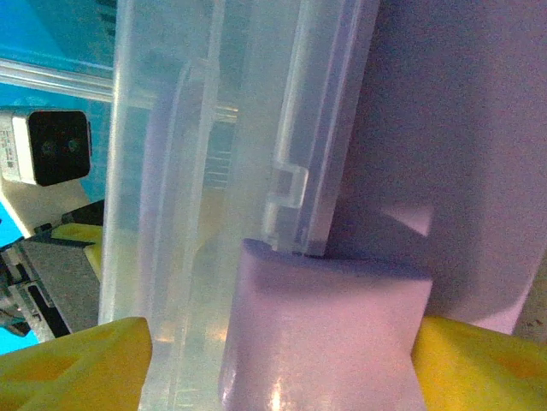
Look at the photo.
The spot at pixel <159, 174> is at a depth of 9.0 cm.
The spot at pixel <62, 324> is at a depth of 16.7 cm.
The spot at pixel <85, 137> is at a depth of 20.9 cm.
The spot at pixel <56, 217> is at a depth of 20.5 cm.
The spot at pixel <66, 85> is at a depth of 74.2 cm.
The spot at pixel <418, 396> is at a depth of 8.7 cm.
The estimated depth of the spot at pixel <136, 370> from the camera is 8.6 cm.
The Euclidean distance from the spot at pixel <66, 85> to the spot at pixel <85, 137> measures 67.8 cm.
